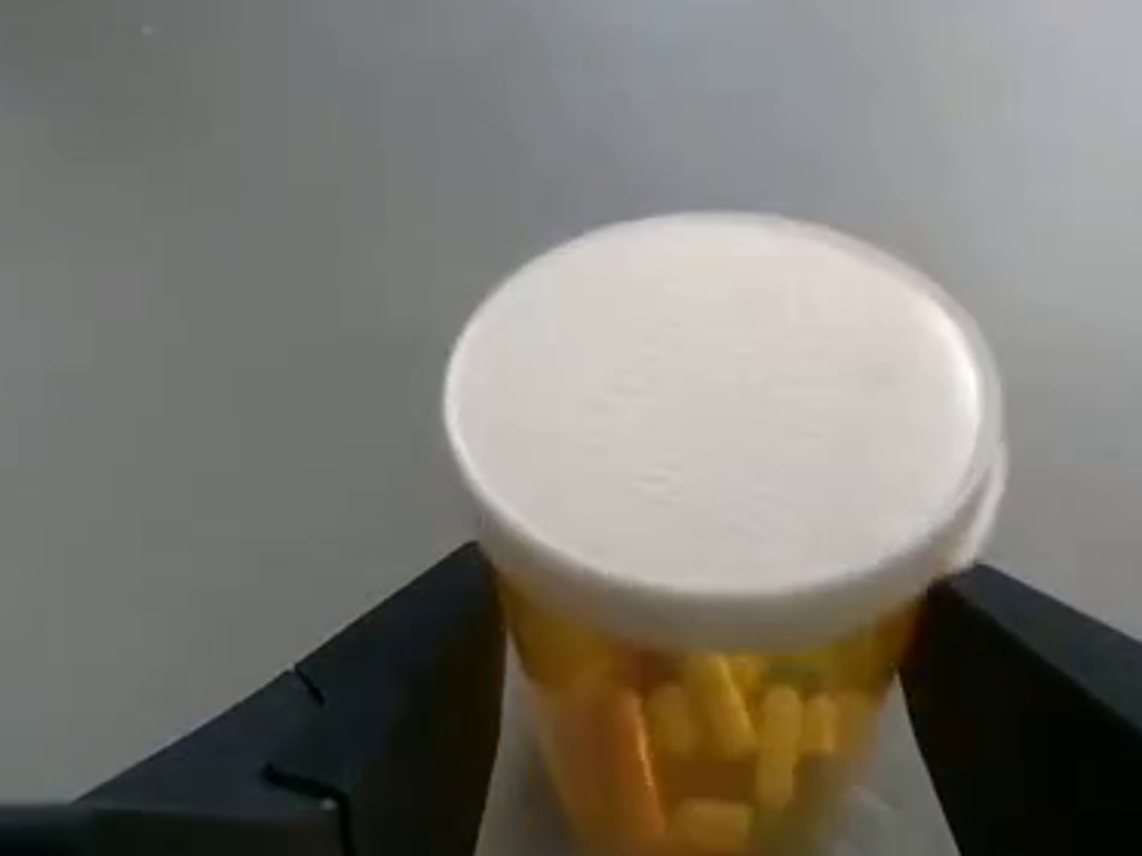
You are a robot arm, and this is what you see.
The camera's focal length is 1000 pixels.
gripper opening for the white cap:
0.04 meters
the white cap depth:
0.08 meters
